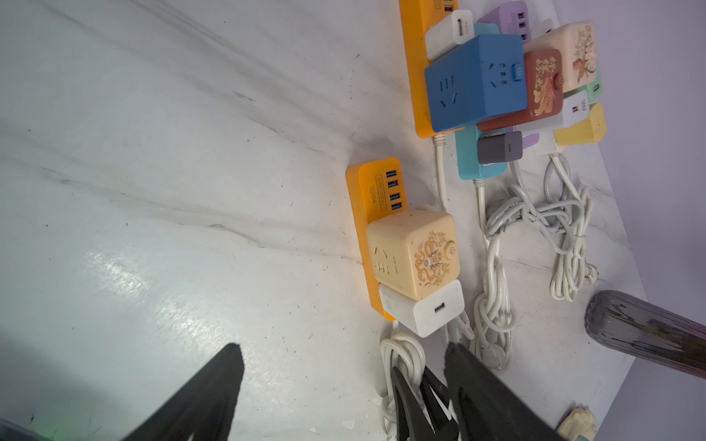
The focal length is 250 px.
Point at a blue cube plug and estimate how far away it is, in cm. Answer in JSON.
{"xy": [476, 89], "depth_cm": 20.4}
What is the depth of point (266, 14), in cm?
21.6
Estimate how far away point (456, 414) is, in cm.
10.5
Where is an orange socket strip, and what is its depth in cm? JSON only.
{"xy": [376, 182], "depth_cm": 23.9}
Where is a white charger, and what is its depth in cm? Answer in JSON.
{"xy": [452, 31], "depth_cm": 21.4}
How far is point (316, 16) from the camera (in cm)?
23.2
